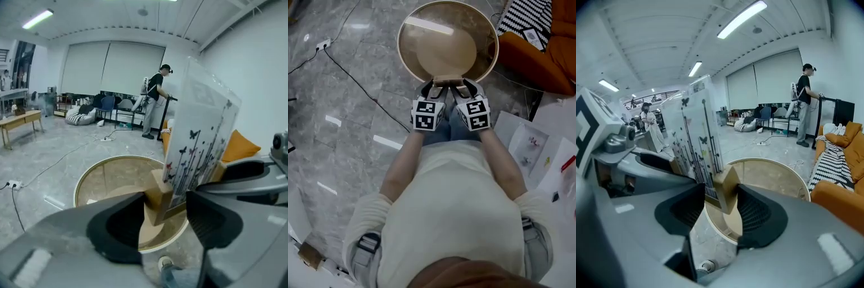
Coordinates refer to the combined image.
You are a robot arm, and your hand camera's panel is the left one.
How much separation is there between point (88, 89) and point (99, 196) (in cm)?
335.4

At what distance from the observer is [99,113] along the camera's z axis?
281.5cm

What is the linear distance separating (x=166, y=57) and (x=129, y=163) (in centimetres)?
270.6

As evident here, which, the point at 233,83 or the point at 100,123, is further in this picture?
the point at 100,123

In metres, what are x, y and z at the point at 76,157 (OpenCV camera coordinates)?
(-0.928, 0.177, 1.232)

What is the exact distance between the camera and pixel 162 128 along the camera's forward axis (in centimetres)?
200.3

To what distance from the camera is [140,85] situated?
255.6 cm

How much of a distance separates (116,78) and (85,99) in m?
1.200

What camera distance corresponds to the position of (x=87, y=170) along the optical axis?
1.694ft

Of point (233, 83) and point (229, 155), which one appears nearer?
point (229, 155)

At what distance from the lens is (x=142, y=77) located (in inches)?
96.23

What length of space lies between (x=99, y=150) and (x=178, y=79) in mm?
2406

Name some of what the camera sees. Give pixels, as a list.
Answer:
- clear panel [202, 130]

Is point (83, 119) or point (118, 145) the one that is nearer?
point (118, 145)

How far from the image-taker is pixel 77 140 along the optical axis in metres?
1.623

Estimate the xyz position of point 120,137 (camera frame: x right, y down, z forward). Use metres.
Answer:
(-0.497, -0.141, 2.066)

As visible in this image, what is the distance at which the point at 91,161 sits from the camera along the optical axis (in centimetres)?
122.5

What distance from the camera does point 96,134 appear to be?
1983mm
